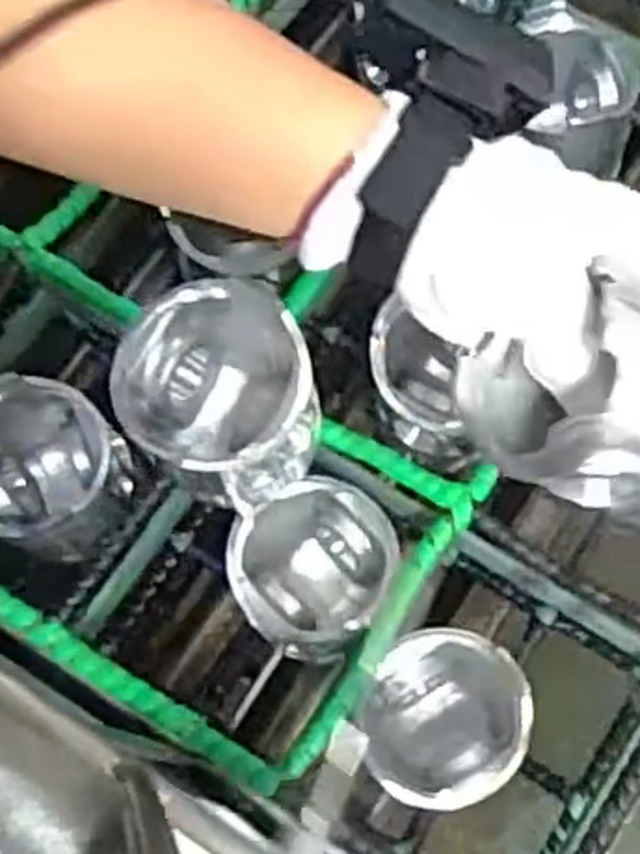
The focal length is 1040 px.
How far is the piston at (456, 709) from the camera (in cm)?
51.2
